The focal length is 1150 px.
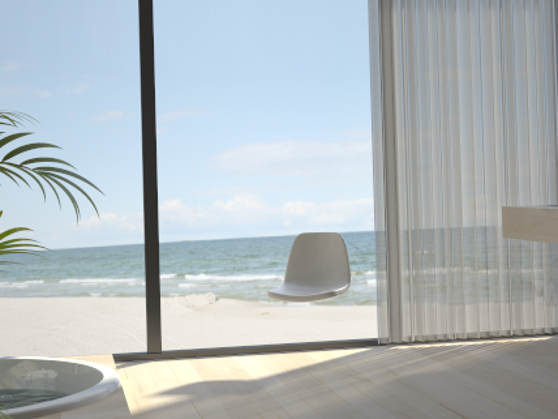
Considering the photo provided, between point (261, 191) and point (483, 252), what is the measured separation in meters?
10.3

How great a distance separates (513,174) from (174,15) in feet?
35.0

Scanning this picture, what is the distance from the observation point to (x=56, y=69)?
16274 millimetres

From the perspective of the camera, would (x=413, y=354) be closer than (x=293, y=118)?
Yes

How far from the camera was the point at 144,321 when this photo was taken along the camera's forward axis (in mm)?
16611

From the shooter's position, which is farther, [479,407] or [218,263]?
[218,263]

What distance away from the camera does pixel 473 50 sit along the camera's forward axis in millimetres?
6554

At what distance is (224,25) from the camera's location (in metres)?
16.6

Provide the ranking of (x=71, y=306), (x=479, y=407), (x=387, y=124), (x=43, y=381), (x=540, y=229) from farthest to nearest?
(x=71, y=306)
(x=387, y=124)
(x=540, y=229)
(x=43, y=381)
(x=479, y=407)

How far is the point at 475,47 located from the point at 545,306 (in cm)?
155

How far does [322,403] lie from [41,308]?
11.8 m

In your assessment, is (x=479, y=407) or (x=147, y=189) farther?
(x=147, y=189)

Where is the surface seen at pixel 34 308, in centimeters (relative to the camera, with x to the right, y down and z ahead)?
(-339, 137, 1625)

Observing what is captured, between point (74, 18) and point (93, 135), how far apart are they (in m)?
1.66

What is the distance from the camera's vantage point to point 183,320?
16.7 m

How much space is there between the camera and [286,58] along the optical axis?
16699mm

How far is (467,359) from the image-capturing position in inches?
237

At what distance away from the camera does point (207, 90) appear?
16.6m

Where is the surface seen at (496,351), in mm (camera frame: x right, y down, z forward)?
(1174, 766, 6251)

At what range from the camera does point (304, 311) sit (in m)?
16.8

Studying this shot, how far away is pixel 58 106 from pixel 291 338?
15.4ft

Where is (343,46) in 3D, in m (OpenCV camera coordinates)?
(0.94, -2.38, 16.70)

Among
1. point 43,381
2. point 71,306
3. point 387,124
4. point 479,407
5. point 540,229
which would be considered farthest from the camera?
point 71,306
